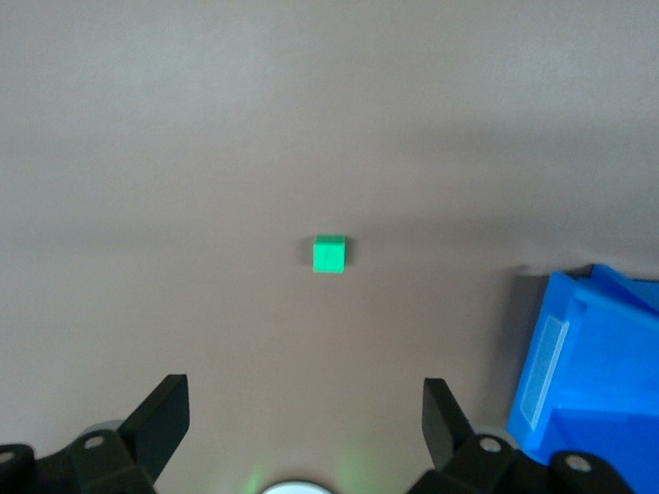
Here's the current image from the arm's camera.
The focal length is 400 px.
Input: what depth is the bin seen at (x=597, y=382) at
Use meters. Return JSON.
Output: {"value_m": 0.53}
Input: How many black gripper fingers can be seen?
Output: Two black gripper fingers can be seen.
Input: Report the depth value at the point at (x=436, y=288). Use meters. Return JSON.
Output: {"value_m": 0.49}
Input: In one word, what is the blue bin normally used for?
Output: Storage
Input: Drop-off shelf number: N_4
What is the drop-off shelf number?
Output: N_4
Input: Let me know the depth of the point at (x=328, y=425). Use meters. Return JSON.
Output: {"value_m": 0.57}
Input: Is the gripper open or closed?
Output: The gripper is open.
